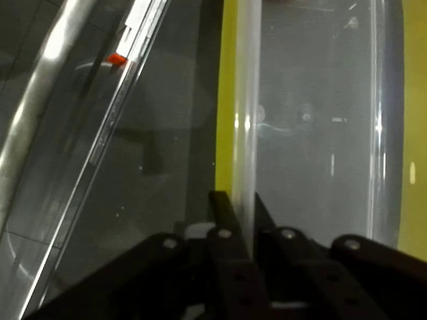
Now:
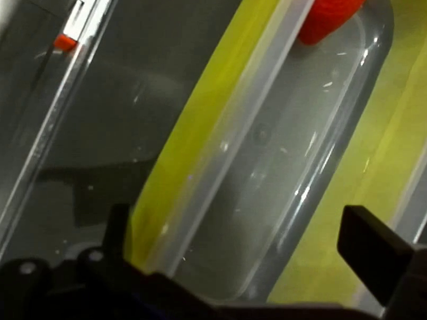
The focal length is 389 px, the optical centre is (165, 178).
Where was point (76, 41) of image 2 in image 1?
[126, 58]
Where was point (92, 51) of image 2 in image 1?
[141, 67]
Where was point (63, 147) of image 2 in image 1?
[120, 139]
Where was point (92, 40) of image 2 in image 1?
[141, 59]
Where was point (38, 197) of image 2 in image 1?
[102, 177]
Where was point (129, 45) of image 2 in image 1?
[168, 62]
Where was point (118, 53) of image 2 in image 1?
[160, 68]
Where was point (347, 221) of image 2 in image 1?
on the gripper
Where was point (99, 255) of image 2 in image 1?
on the gripper
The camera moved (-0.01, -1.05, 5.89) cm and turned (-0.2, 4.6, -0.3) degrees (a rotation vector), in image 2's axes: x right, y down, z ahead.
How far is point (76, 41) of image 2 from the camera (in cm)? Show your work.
Same point in image 1: (126, 58)
Lens distortion: small
Without the rotation = (126, 58) rotated by (0.2, -4.6, 0.3) degrees = (95, 55)
Parallax in x = 95 - 76 = 19 px
Pixels from centre = 95 - 165 = -70 px
Depth = (focal length * move right - pixels from centre * move ahead) / parallax = (389 * (-0.01) - (-70) * 5.89) / 19 = (-3.89 - (-412.3)) / 19 = 408.41 / 19 = 21.5 cm
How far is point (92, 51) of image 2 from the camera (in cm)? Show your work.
Same point in image 1: (141, 67)
Lens distortion: small
Without the rotation = (141, 67) rotated by (0.2, -4.6, 0.3) degrees = (110, 64)
Parallax in x = 110 - 92 = 18 px
Pixels from centre = 110 - 165 = -55 px
Depth = (focal length * move right - pixels from centre * move ahead) / parallax = (389 * (-0.01) - (-55) * 5.89) / 18 = (-3.89 - (-323.95)) / 18 = 320.06 / 18 = 17.8 cm
